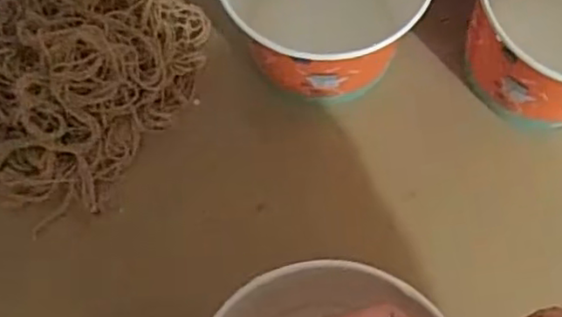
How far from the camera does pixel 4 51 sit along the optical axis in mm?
565

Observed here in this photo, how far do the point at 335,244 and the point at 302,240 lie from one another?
0.028 m

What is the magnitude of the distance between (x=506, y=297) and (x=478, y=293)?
2.4 cm

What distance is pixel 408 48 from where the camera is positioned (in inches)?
22.65

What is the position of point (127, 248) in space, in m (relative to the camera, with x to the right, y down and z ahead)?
(-0.122, 0.072, 0.557)

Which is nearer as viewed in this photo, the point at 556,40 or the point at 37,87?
the point at 37,87

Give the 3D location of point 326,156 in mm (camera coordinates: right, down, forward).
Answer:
(39, -2, 567)

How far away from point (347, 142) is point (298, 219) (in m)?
0.076

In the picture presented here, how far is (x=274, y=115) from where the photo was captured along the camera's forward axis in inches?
22.71

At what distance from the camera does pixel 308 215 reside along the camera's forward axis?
0.564 m

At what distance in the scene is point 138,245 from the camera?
558 millimetres

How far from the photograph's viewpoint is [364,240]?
550mm

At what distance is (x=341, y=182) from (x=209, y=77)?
14.4cm

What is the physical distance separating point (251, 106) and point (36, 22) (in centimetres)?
18.8

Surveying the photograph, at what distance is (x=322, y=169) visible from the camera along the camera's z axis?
56.7 cm

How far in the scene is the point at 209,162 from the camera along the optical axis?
1.878ft

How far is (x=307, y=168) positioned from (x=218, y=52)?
4.99 inches

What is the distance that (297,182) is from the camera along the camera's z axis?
570mm

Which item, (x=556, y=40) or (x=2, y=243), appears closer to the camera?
(x=2, y=243)

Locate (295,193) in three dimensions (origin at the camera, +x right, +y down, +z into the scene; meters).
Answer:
(0.013, 0.029, 0.569)
